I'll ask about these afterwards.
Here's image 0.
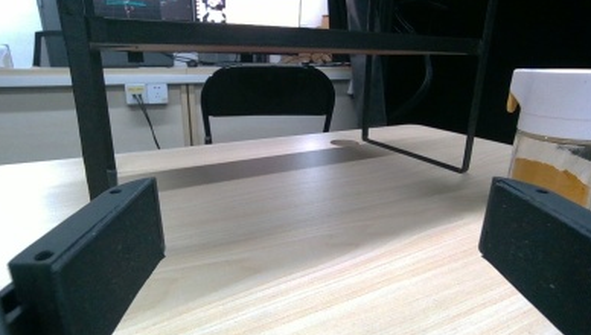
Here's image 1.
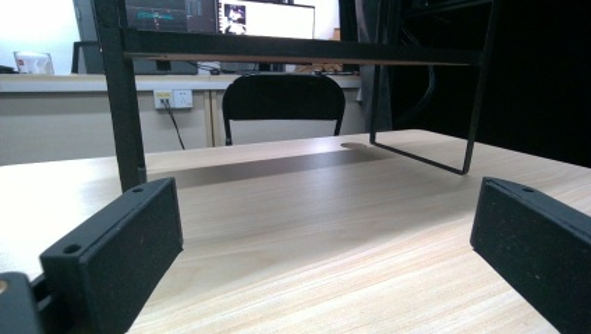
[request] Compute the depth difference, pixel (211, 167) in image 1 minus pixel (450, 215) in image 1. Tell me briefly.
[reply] Roughly 142 mm.
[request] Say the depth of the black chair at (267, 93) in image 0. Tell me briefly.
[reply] It's roughly 1030 mm from the lens.
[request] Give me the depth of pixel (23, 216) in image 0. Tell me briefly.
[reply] The depth is 299 mm.
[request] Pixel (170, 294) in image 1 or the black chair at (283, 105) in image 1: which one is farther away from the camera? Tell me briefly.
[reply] Farther: the black chair at (283, 105) in image 1
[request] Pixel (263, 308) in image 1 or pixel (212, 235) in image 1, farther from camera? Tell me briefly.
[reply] It's pixel (212, 235) in image 1.
